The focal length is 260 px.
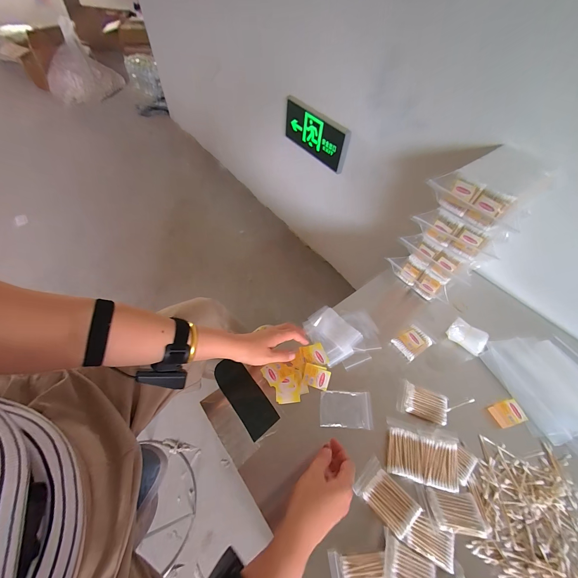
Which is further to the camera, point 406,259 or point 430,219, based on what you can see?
point 406,259

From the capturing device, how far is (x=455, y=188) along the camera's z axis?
49.6 cm

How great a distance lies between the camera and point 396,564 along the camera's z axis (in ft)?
1.192

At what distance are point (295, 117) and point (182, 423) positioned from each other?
1.166 m

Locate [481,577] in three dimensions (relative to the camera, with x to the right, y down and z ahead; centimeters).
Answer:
(28.6, 42.9, 38.5)

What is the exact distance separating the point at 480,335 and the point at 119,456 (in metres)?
0.711

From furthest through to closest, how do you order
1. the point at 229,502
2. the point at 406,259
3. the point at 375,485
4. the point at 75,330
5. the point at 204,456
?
the point at 204,456 > the point at 229,502 > the point at 406,259 > the point at 375,485 > the point at 75,330

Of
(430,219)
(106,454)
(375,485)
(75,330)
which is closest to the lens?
(75,330)

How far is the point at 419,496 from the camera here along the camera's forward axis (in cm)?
44.6

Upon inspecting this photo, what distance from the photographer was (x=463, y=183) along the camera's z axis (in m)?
0.483

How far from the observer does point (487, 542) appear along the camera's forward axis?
40.2cm

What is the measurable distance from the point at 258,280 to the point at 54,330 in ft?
3.401

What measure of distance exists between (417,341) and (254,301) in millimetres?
815

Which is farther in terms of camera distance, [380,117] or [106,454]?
[380,117]

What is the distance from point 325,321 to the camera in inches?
24.02

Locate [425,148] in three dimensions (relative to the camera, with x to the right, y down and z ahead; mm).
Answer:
(397, -409, 755)

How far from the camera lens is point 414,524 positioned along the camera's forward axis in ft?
1.314

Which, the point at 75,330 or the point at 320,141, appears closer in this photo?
the point at 75,330

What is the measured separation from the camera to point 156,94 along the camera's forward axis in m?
2.163

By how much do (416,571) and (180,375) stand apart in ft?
1.442

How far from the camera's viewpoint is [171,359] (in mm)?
377

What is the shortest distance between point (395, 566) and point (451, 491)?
0.143m

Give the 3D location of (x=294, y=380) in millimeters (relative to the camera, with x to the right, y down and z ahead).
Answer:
(11, 190, 536)
